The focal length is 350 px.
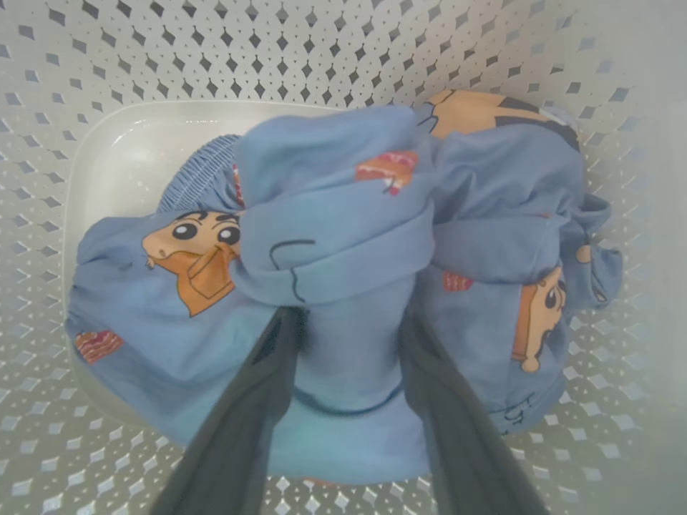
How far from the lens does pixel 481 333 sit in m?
0.117

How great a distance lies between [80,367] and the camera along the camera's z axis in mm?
165

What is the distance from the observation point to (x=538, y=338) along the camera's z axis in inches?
4.52

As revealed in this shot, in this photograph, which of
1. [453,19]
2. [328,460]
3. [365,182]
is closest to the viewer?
[365,182]

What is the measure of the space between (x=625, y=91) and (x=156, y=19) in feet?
0.592

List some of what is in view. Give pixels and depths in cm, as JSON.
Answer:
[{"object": "clothes", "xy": [337, 236], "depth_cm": 7.8}]

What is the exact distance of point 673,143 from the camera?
0.390ft

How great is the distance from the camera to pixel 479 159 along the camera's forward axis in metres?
0.117

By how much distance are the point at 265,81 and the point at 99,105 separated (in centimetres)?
7.6

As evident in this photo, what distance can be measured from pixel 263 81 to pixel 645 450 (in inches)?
8.68

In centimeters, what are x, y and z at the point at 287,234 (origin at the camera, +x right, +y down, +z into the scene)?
(-1.3, -0.5, 8.0)

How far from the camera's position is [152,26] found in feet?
0.451

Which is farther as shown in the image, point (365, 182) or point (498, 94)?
point (498, 94)

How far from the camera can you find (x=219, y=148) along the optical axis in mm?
144

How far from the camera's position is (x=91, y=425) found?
0.525 feet

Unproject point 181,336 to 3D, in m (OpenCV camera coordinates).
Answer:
(-0.057, 0.028, 0.126)

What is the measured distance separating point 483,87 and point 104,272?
0.179 metres

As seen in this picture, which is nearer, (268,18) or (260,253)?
(260,253)
